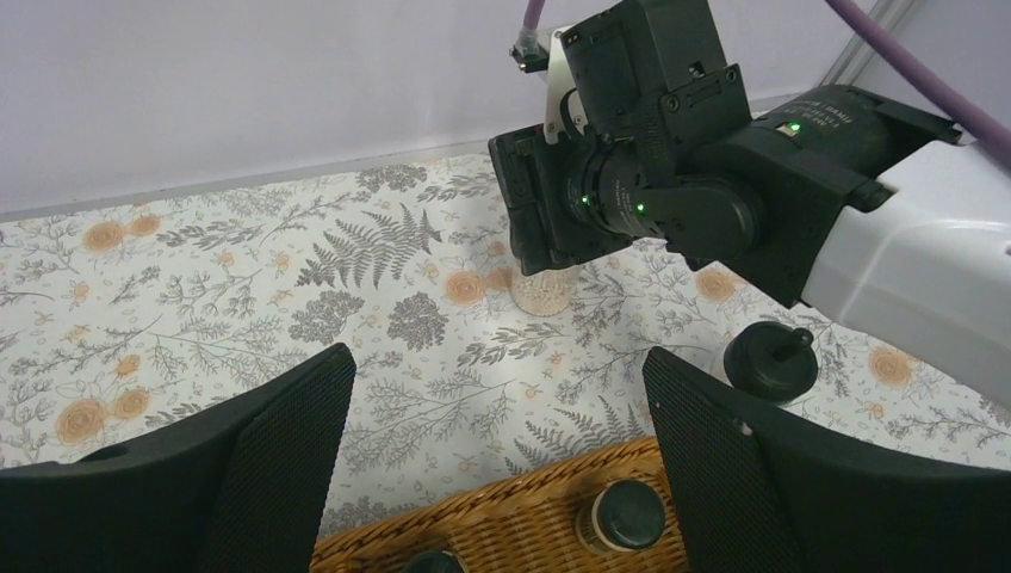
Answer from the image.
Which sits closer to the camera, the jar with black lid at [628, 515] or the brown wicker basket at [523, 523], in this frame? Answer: the jar with black lid
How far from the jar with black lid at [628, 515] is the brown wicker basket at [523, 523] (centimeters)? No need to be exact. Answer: 12cm
